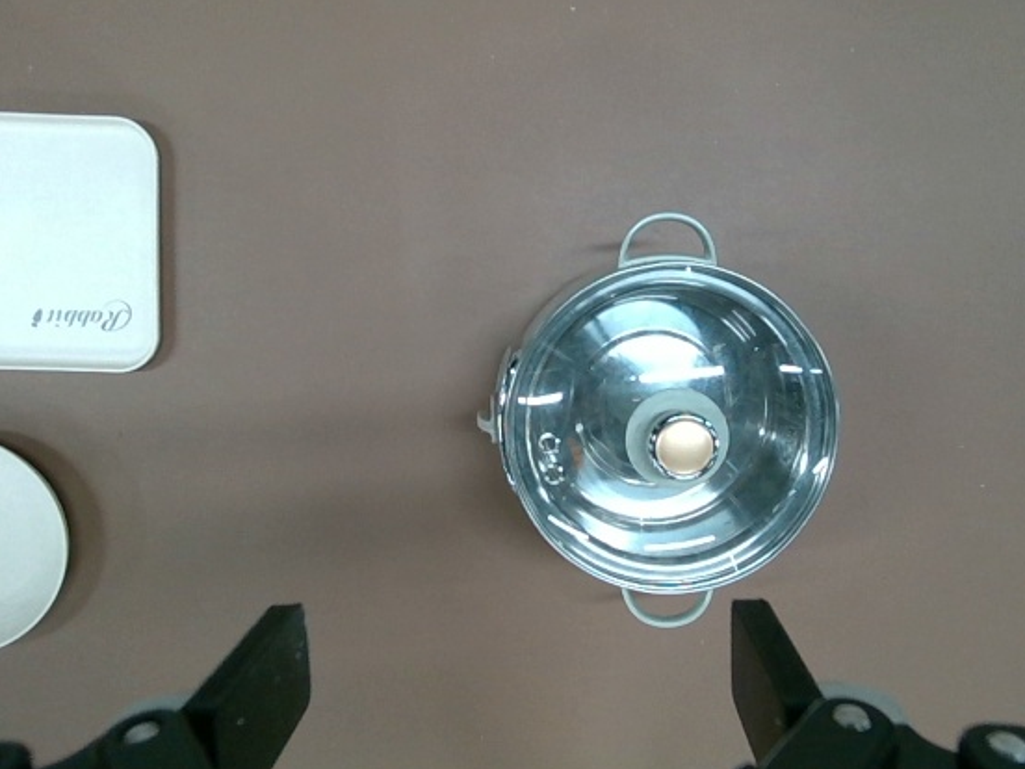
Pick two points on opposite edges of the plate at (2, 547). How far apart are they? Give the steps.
Actual span ≈ 16.1 cm
Edges: (19, 456), (19, 638)
Span in pixels = 638 − 456 = 182 px
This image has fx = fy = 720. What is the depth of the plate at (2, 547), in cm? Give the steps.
Distance = focal length × actual span ÷ span in pixels = 720 × 16.1 ÷ 182 = 63.7 cm
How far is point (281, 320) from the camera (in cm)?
63.5
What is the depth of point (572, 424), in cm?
58.2
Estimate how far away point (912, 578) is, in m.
0.66
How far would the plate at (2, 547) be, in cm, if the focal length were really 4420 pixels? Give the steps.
Distance = focal length × actual span ÷ span in pixels = 4420 × 16.1 ÷ 182 = 391.0 cm
